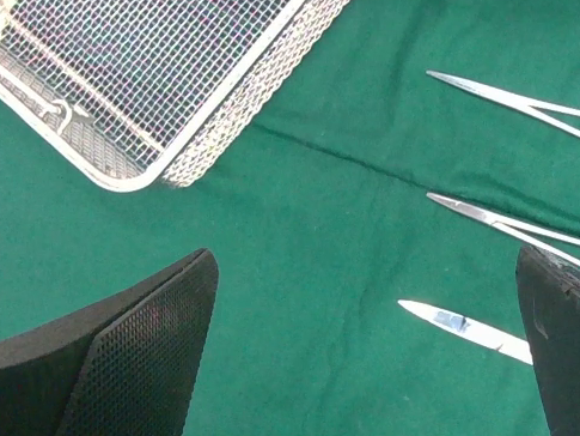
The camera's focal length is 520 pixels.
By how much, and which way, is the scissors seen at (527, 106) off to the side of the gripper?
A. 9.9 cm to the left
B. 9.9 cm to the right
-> B
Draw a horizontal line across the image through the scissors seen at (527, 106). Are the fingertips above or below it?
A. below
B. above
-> A
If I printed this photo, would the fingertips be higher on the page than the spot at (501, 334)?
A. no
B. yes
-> B
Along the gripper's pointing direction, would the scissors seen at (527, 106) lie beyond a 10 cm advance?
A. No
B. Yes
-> B
